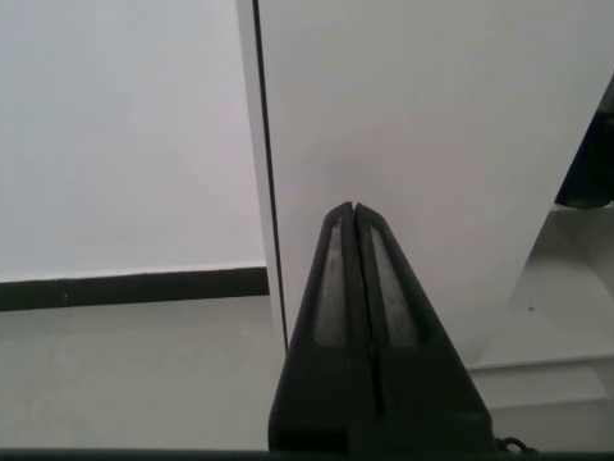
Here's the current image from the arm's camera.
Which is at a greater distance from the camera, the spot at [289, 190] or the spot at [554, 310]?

spot at [554, 310]

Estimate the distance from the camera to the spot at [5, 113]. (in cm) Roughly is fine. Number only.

57

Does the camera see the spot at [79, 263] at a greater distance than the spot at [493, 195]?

yes

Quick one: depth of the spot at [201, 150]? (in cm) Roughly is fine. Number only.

62

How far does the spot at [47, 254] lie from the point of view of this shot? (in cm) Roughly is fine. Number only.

74

